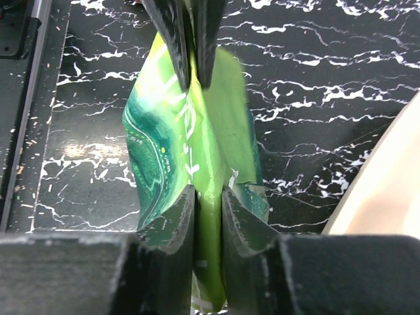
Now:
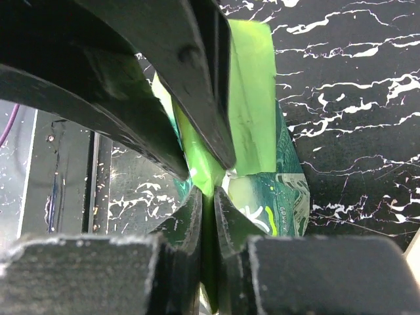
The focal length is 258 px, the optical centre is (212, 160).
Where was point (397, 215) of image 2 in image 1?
[322, 191]
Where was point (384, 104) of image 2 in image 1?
[320, 105]
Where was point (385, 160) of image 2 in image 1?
[317, 148]
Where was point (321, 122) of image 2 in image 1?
[273, 110]
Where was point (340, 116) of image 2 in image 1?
[288, 108]
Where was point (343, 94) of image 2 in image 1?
[292, 91]
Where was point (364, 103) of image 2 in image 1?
[306, 101]
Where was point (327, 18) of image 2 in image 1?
[284, 26]
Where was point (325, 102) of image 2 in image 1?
[278, 95]
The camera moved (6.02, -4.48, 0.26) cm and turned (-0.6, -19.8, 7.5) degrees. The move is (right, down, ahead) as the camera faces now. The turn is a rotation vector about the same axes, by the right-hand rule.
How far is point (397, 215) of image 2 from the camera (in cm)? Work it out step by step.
Match in image 1: (322, 191)
Lens distortion: small
Corrected for the turn = (322, 191) rotated by (0.6, 19.8, -7.5) degrees = (455, 171)
Disparity in x = 455 - 397 = 58 px
Pixels from centre = 455 - 212 = 243 px
Depth = (focal length × move right - pixels from centre × move ahead) / disparity = (258 × 6.02 - 243 × 0.26) / 58 = (1553.16 - 63.18) / 58 = 1489.98 / 58 = 25.7 cm
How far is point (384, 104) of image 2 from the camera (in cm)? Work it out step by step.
Match in image 1: (320, 105)
Lens distortion: small
Corrected for the turn = (320, 105) rotated by (0.6, 19.8, -7.5) degrees = (437, 65)
Disparity in x = 437 - 384 = 53 px
Pixels from centre = 437 - 212 = 225 px
Depth = (focal length × move right - pixels from centre × move ahead) / disparity = (258 × 6.02 - 225 × 0.26) / 53 = (1553.16 - 58.5) / 53 = 1494.66 / 53 = 28.2 cm
